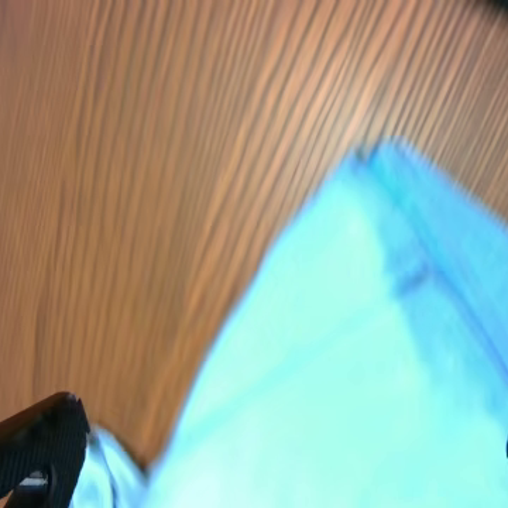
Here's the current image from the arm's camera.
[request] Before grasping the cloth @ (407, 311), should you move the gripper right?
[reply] Yes
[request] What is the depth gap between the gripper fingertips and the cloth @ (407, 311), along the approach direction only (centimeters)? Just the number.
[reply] 14.9
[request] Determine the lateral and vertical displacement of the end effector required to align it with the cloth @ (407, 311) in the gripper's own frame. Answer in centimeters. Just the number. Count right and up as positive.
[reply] [6.0, -6.6]
